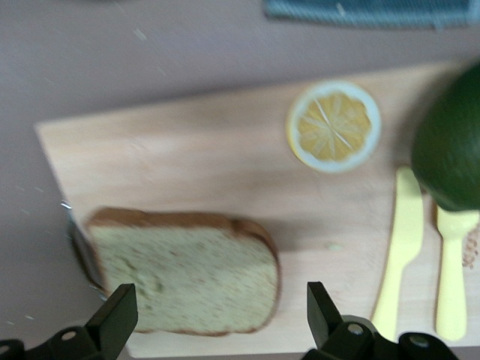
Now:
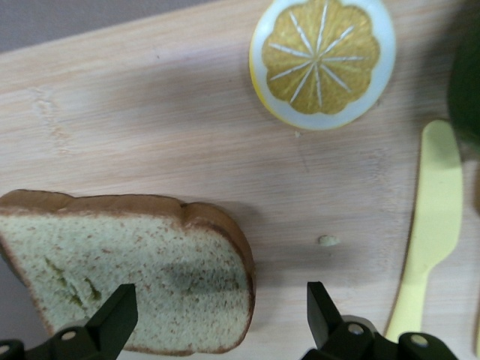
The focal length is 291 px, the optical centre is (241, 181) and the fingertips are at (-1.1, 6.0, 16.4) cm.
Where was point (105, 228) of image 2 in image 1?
[176, 236]
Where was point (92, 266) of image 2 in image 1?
[161, 265]
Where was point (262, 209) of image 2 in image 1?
[288, 224]
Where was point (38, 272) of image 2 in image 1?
[116, 270]
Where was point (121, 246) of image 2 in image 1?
[186, 250]
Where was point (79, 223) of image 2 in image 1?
[157, 233]
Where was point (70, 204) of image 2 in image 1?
[150, 219]
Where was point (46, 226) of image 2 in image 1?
[130, 234]
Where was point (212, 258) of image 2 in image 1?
[254, 259]
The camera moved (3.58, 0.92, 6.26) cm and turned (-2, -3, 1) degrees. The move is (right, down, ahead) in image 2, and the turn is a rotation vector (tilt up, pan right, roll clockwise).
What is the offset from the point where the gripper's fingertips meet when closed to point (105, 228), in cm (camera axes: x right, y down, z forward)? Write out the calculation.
Same point in image 1: (176, 236)
Lens distortion: small
Without the rotation = (176, 236) rotated by (2, 3, -1) degrees = (193, 226)
Parallax in x = 193 - 105 = 88 px
Pixels from centre = 193 - 241 = -48 px
Depth = (focal length * move right - pixels from centre * move ahead) / parallax = (291 * 3.58 - (-48) * 6.26) / 88 = (1041.78 - (-300.48)) / 88 = 1342.26 / 88 = 15.3 cm
Right of the camera = (x - centre x) * depth / focal length = (105 - 241) * 15.3 / 291 = -7.2 cm
Down from the camera = (y - centre y) * depth / focal length = (228 - 181) * 15.3 / 291 = 2.5 cm
Offset = (right, down, depth) - fingertips = (-7.2, 2.5, 15.3) - (-1.1, 6.0, 16.4) = (-6.1, -3.5, -1.1) cm
Between the fingers? no
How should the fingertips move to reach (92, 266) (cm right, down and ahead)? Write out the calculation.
Same point in image 1: (161, 265)
Lens distortion: small
Without the rotation = (161, 265) rotated by (2, 3, -1) degrees = (179, 254)
Parallax in x = 179 - 92 = 87 px
Pixels from centre = 179 - 241 = -62 px
Depth = (focal length * move right - pixels from centre * move ahead) / parallax = (291 * 3.58 - (-62) * 6.26) / 87 = (1041.78 - (-388.12)) / 87 = 1429.9 / 87 = 16.4 cm
Right of the camera: about -8.5 cm
Down from the camera: about 4.9 cm
Offset = (right, down, depth) - fingertips = (-8.5, 4.9, 16.4) - (-1.1, 6.0, 16.4) = (-7.4, -1.1, 0.0) cm
Between the fingers? no
